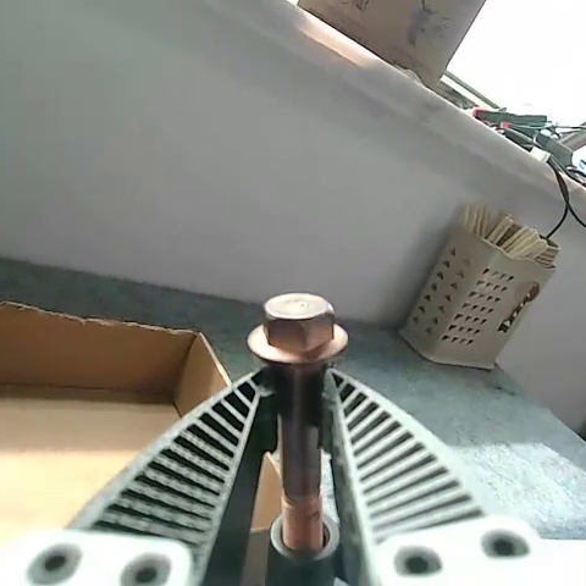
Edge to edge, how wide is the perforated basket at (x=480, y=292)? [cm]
Approximately 12.0cm
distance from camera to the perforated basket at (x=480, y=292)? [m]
Approximately 0.597m
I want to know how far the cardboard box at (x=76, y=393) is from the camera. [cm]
Approximately 33.8cm
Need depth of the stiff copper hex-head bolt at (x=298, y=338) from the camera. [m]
Approximately 0.118m
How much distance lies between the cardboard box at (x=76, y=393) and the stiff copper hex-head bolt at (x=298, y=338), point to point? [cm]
Approximately 26.8cm
